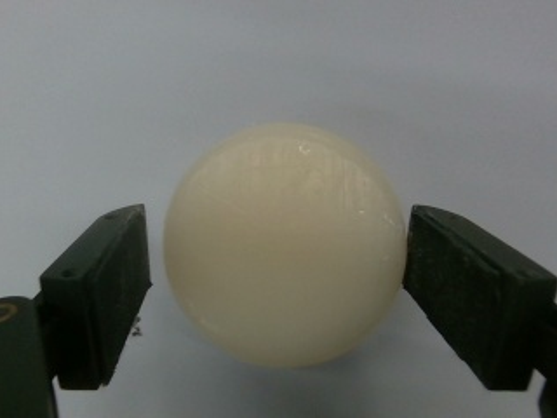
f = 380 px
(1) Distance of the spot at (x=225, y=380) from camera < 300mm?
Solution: Yes.
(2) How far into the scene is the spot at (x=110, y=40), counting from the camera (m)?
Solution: About 0.136m.
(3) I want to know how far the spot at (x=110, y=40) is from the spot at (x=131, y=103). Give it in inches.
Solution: Close to 1.0in.
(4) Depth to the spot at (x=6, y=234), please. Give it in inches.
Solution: Around 5.3in.
